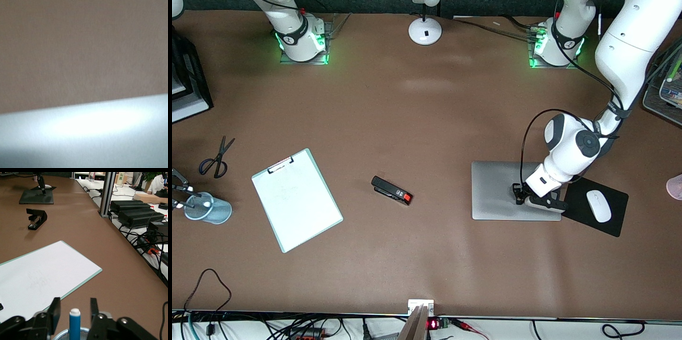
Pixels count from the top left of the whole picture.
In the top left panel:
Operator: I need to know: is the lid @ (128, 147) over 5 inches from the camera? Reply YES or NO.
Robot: YES.
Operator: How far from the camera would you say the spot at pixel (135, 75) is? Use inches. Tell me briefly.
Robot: The depth is 8.2 inches.
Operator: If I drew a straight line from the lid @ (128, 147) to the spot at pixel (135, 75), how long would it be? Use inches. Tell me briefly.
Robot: Roughly 2.5 inches.
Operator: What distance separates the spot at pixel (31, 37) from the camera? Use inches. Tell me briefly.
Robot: It's 7.5 inches away.
